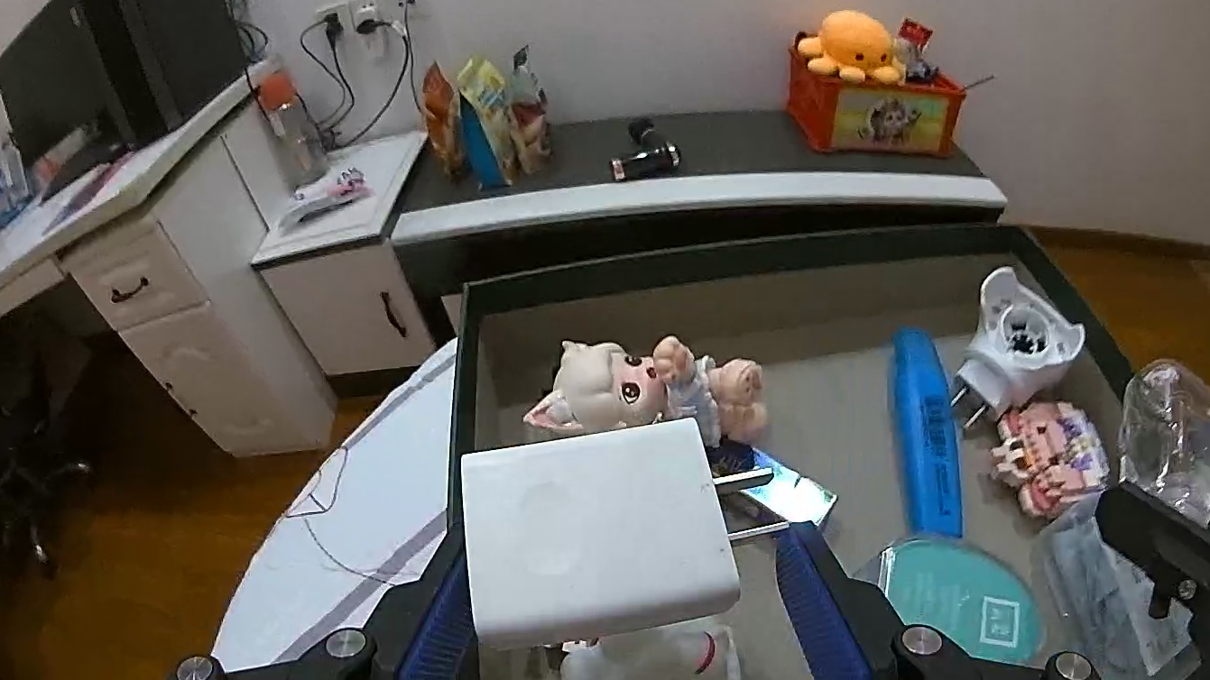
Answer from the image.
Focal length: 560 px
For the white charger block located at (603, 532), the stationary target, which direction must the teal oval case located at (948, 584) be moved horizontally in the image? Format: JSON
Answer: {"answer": "left"}
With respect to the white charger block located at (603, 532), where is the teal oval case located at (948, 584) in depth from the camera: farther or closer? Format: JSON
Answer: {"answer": "farther"}
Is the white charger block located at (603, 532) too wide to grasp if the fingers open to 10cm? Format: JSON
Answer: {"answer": false}
